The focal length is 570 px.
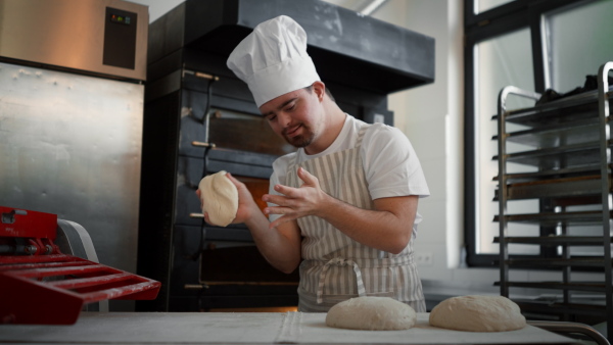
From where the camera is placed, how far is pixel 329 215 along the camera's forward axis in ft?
4.72

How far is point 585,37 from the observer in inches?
132

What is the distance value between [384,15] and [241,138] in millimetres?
2094

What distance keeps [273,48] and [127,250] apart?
977 millimetres

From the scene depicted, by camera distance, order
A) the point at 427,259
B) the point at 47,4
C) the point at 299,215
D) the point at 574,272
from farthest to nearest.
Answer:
the point at 427,259, the point at 574,272, the point at 47,4, the point at 299,215

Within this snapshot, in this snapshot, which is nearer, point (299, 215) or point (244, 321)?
point (244, 321)

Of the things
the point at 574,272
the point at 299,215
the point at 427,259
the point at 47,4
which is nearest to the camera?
the point at 299,215

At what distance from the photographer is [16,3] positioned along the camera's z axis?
6.40ft

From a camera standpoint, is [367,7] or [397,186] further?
[367,7]

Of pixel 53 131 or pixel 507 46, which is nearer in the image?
pixel 53 131

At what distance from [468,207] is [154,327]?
307cm

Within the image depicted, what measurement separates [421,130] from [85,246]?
9.38ft

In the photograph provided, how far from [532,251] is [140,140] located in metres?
2.48

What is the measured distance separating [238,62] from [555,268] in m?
2.15

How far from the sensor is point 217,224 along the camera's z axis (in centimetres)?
153

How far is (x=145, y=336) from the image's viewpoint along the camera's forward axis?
94 cm

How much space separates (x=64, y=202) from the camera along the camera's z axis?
79.2 inches

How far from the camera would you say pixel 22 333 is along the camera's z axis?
3.12 ft

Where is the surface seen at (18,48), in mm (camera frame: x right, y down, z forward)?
(-989, -427, 1950)

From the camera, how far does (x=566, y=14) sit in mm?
3465

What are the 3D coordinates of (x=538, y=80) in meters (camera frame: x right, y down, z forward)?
(1.42, -0.57, 3.47)

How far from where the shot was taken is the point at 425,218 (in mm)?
3816

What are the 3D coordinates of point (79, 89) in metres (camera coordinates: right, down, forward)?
(-0.83, -0.31, 2.08)
